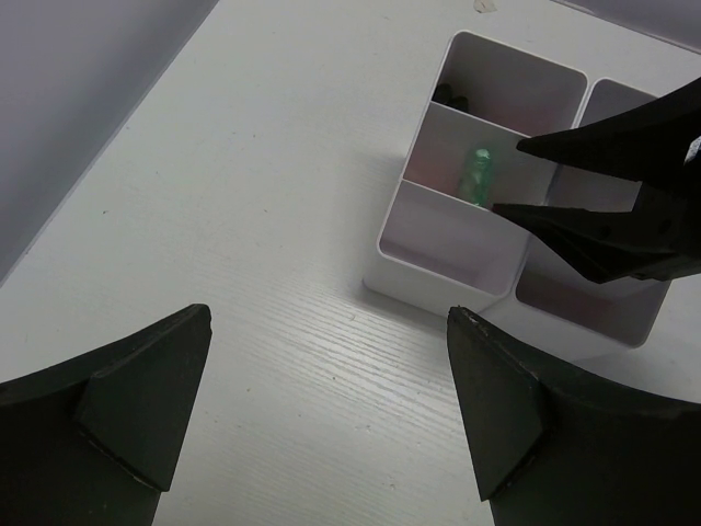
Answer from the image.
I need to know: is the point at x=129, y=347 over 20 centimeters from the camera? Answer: No
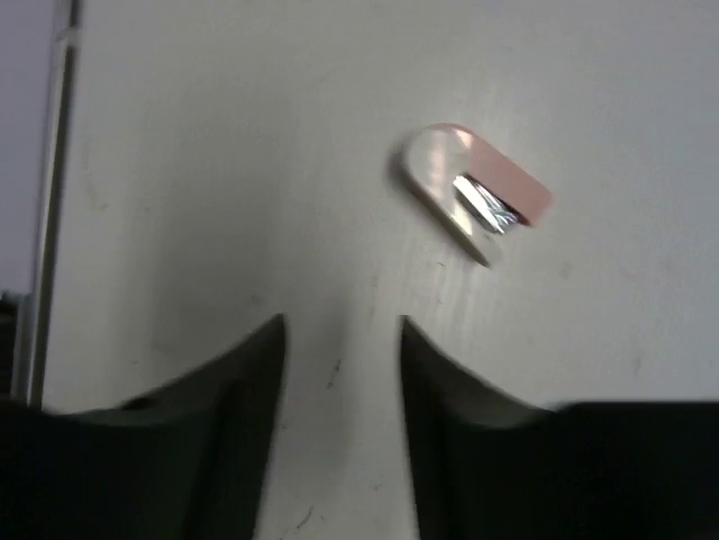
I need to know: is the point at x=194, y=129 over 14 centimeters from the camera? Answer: Yes
